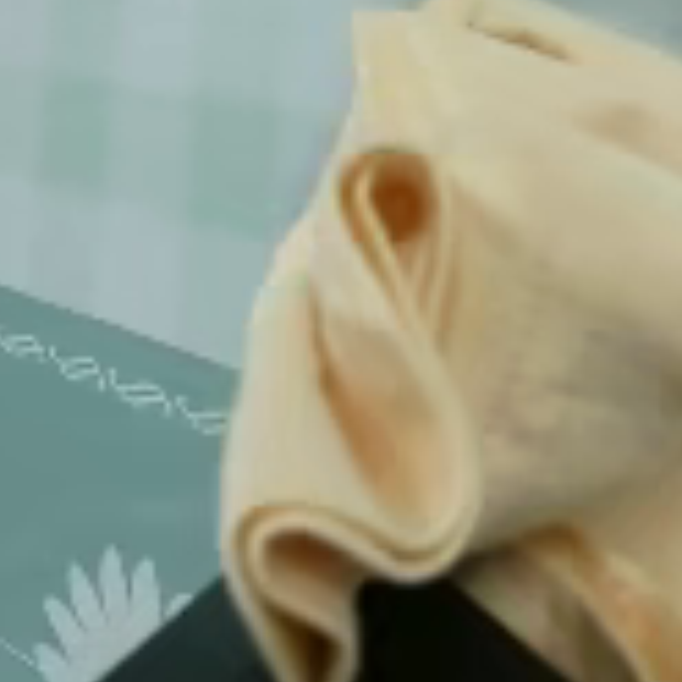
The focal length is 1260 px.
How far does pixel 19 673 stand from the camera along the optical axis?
476 mm

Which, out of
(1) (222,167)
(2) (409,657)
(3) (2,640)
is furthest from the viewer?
(3) (2,640)

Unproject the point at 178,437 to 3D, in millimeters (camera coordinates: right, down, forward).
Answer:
(-51, 30, 399)

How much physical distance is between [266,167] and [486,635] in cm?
23.1

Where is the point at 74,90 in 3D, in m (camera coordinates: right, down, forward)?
(-0.090, -0.084, 0.420)

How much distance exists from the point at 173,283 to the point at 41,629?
153 millimetres

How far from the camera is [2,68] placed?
44.8 centimetres

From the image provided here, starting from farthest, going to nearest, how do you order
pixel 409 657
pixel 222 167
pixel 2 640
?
pixel 2 640
pixel 222 167
pixel 409 657

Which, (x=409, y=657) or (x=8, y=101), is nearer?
(x=409, y=657)

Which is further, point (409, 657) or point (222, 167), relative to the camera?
point (222, 167)

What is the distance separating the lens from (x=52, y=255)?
1.431 feet

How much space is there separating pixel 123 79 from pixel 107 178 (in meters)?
0.033

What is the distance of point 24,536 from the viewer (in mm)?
463

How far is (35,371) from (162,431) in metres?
0.071

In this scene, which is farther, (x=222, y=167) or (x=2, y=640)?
(x=2, y=640)

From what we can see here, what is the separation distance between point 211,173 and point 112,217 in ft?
0.166

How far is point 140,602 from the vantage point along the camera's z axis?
16.59 inches

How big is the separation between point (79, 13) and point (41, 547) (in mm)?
189

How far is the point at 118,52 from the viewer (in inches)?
15.84

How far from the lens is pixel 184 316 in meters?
0.390

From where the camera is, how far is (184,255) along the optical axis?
1.273 ft

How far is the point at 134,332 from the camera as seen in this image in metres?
0.408

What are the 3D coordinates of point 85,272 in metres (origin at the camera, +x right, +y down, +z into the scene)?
(-0.086, -0.023, 0.423)
